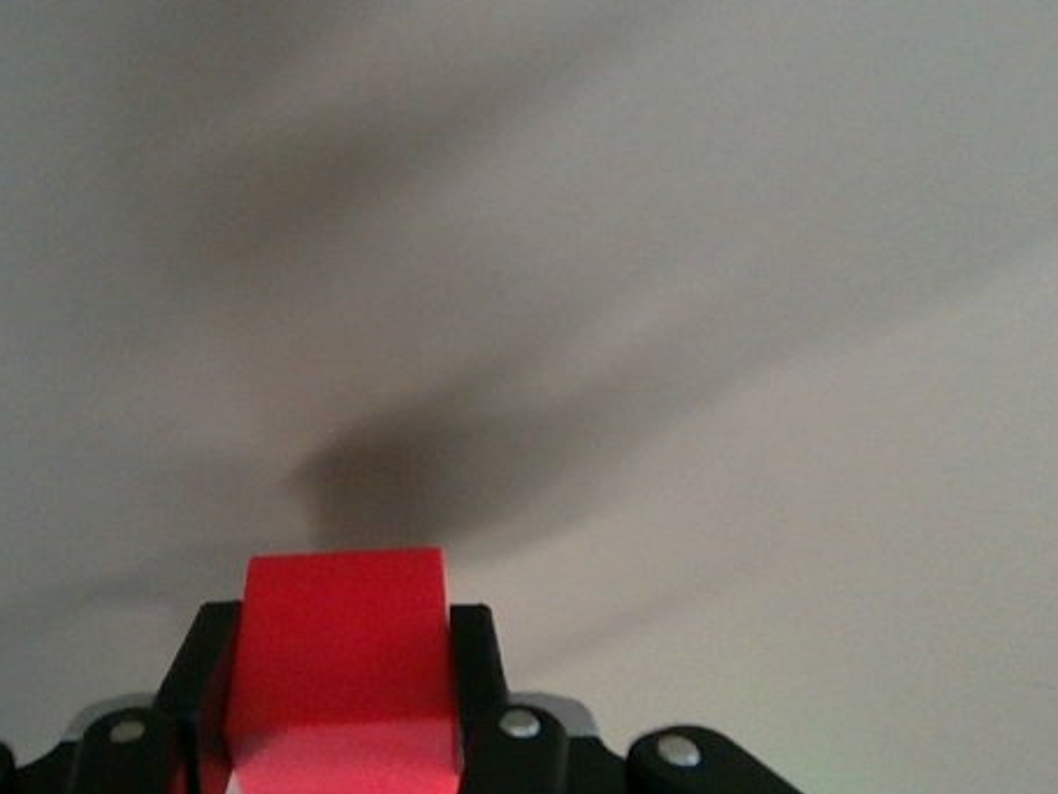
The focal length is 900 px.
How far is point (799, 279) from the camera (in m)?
0.16
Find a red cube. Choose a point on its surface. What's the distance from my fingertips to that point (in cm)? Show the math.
Where the fingertips would meet: at (345, 648), depth ≈ 16.4 cm
Red cube: at (344, 695), depth ≈ 13.1 cm
Ahead = object depth − fingertip depth = 13.1 − 16.4 = -3.3 cm
Right of the fingertips ≈ 0.2 cm
Down from the fingertips ≈ -0.5 cm
Total distance = √(ahead² + right² + down²) = √((-3.3)² + 0.2² + (-0.5)²) = 3.3 cm
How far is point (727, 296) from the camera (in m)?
0.16
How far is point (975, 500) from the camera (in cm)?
20.9
